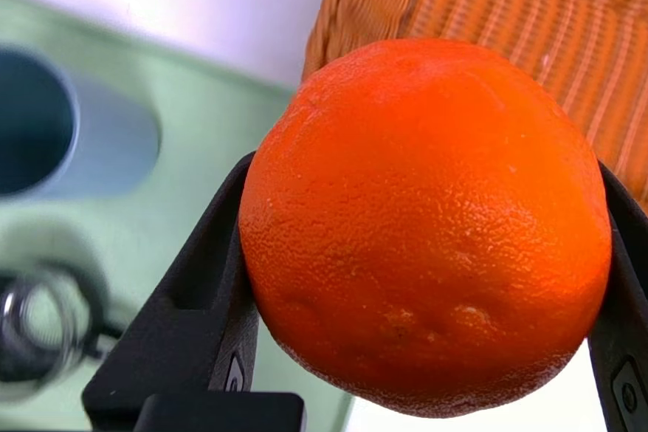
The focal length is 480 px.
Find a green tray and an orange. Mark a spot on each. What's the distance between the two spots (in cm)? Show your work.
Green tray: at (218, 109), depth ≈ 31.8 cm
Orange: at (424, 224), depth ≈ 7.3 cm
Difference across the image ≈ 12.3 cm
Depth difference = 31.8 - 7.3 = 24.5 cm
Total distance = sqrt(difference across the image^2 + depth difference^2) = sqrt(12.3^2 + 24.5^2) = 27.4 cm
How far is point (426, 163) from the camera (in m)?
0.074
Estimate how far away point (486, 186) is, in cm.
7.3
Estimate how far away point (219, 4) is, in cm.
32.4
